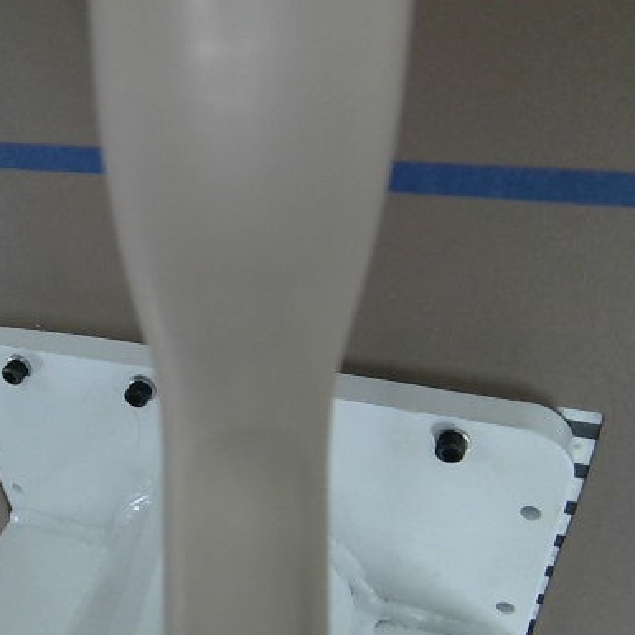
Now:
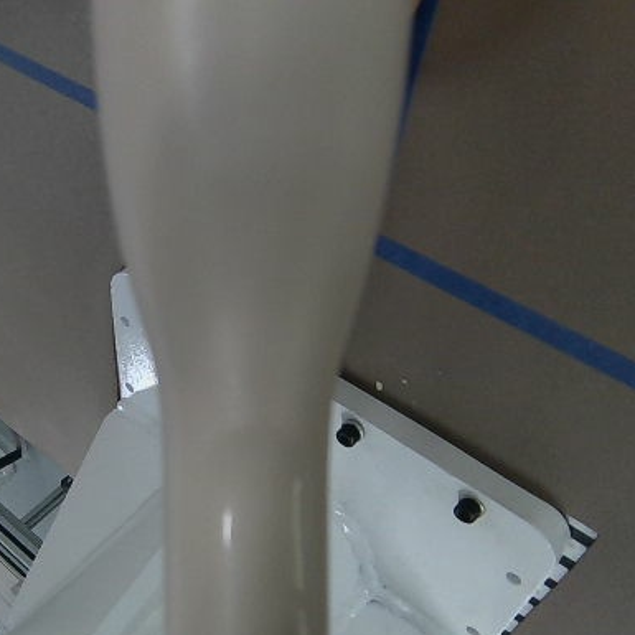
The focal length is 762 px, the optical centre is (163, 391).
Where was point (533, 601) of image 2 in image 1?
[558, 540]
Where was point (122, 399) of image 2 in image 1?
[15, 508]
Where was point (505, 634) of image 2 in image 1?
[540, 599]
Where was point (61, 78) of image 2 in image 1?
out of view
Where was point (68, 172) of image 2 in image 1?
out of view
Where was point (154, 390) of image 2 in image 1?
[46, 477]
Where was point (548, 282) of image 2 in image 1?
[442, 119]
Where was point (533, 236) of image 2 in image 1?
[406, 68]
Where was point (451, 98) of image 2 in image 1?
out of view
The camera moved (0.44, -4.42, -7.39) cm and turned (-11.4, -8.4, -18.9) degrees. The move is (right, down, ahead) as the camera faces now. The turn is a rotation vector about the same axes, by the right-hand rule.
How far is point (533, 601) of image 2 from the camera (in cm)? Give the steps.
Match in image 1: (558, 540)
Lens distortion: small
With the camera's turn undone = (558, 540) rotated by (11.4, 8.4, 18.9) degrees = (642, 539)
Parallax in x = 642 - 533 = 109 px
Pixels from centre = 642 - 163 = 479 px
Depth = (focal length * move right - pixels from centre * move ahead) / parallax = (762 * 0.44 - 479 * (-7.39)) / 109 = (335.28 - (-3539.81)) / 109 = 3875.09 / 109 = 35.6 cm
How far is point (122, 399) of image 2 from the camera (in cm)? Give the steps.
Match in image 1: (15, 508)
Lens distortion: small
With the camera's turn undone = (15, 508) rotated by (11.4, 8.4, 18.9) degrees = (123, 322)
Parallax in y = 322 - 399 = -77 px
Pixels from centre = 322 - 391 = -69 px
Depth = (focal length * move down - pixels from centre * move ahead) / parallax = (762 * (-4.42) - (-69) * (-7.39)) / (-77) = (-3368.04 - 509.91) / (-77) = -3877.95 / (-77) = 50.4 cm
